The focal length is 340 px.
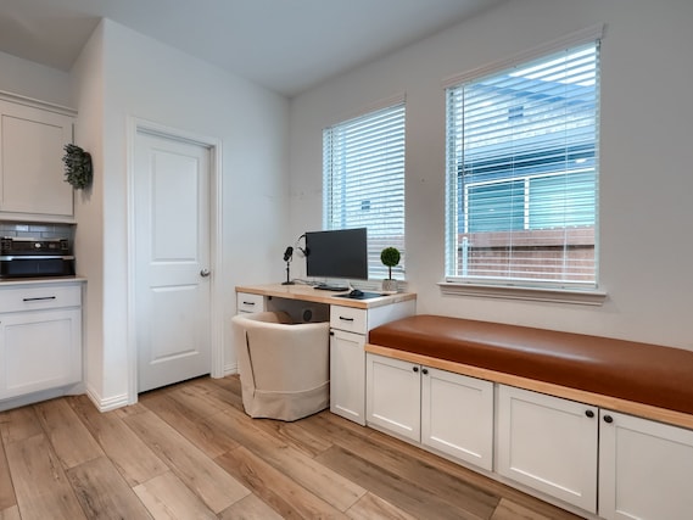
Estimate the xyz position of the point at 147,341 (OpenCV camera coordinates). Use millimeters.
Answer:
(-1602, 658, 2716)

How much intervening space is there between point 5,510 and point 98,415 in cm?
89

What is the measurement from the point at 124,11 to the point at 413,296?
2.85 metres

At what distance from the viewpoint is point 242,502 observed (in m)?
1.54

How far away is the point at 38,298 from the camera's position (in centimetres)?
246

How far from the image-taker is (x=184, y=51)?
280 centimetres

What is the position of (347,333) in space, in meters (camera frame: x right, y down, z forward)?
(0.01, 0.50, 2.32)

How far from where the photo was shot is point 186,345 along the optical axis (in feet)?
9.71

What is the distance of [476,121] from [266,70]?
195 cm

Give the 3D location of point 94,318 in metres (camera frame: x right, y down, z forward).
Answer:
(-1.90, 0.44, 2.53)

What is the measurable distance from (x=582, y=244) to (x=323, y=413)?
6.59 ft

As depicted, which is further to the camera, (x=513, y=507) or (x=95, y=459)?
(x=95, y=459)

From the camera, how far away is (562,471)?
1.53 metres

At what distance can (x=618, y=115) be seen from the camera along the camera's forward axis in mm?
1904

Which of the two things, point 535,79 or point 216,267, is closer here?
point 535,79

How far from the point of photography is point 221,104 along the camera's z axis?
3.09 meters

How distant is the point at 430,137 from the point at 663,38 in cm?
132

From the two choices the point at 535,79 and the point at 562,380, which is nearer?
the point at 562,380

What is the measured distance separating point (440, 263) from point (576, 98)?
131cm

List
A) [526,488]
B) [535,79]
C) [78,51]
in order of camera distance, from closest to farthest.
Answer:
[526,488] < [535,79] < [78,51]

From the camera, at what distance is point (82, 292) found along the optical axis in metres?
2.67

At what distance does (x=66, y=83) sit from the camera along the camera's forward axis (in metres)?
2.98

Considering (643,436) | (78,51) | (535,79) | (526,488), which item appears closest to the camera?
(643,436)
